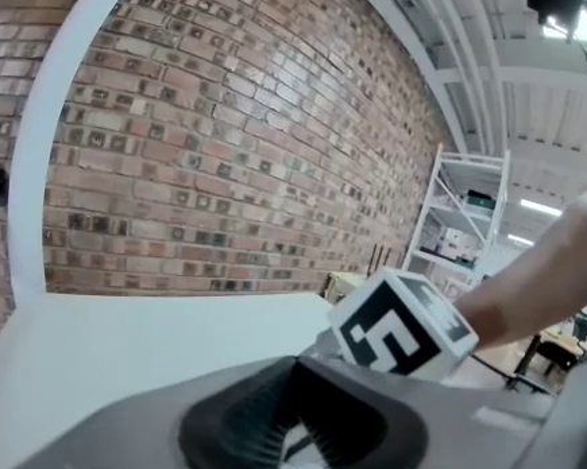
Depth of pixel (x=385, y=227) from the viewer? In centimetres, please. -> 159.9 centimetres
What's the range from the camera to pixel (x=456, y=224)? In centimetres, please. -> 224.6 centimetres
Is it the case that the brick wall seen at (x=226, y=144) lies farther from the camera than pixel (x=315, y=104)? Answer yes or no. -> No
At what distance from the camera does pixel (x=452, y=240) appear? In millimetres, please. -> 2637 millimetres
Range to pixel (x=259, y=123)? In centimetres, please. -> 76.4 centimetres
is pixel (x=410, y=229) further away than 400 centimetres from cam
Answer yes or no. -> No
